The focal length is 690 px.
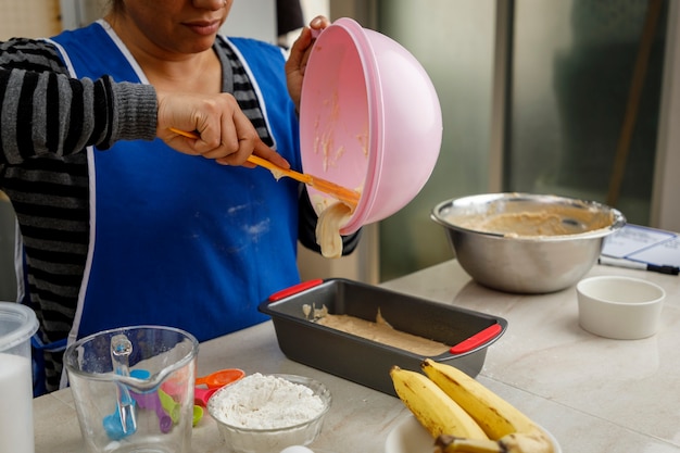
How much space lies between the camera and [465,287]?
1515 millimetres

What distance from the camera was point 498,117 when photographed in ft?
9.74

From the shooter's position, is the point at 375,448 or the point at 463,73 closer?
the point at 375,448

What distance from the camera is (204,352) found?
3.90 feet

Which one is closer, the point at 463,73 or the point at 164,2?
the point at 164,2

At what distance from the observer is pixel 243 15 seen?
2.49 m

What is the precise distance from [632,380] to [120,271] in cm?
90

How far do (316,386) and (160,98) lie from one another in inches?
18.7

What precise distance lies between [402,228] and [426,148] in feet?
8.19

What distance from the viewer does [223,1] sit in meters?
1.24

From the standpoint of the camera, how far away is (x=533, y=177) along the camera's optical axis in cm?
294

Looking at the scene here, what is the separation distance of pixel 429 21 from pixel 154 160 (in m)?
2.14

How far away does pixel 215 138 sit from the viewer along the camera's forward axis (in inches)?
40.5

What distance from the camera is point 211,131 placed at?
1023 millimetres

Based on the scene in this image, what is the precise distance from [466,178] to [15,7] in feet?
6.45

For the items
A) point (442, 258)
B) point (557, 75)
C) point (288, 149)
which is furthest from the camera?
point (442, 258)

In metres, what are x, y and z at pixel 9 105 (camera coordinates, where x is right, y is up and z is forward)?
(-0.45, 0.16, 0.95)

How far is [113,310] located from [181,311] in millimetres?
127

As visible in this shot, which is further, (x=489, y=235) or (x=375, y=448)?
(x=489, y=235)

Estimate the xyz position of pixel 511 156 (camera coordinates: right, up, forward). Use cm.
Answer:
(74, 30, 301)

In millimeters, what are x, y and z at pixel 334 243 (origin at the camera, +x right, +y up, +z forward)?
(-10, -28, 1136)

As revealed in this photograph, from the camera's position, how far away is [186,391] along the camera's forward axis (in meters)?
0.83

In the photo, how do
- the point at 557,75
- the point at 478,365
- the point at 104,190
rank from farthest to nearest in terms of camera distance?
the point at 557,75
the point at 104,190
the point at 478,365
